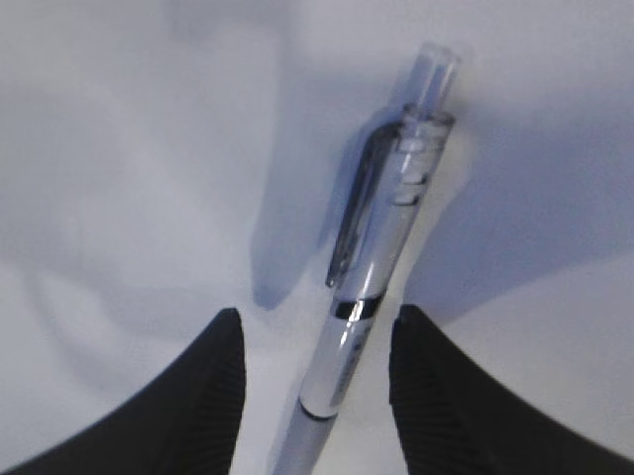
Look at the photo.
Query: Tell me: the spot at (81, 333) or the spot at (255, 219), which is nearer the camera? Answer in JSON.
Result: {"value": "spot at (255, 219)"}
Query: How far from the camera would you say the spot at (428, 47) is in inches? Answer in JSON.
Result: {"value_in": 3.9}
Query: Along the viewing direction, how far away is the spot at (444, 197) in inches? Answer in JSON.
Result: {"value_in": 4.3}
Query: How far away from the viewer does the spot at (584, 141) sit in inches? Answer in JSON.
Result: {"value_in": 3.9}
Query: How far from the camera would you say the spot at (517, 122) is in inches? Answer in JSON.
Result: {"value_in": 3.9}
Query: I'd like the distance from the camera to the spot at (143, 111). (Unit: inches) Answer in JSON.
Result: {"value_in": 4.6}
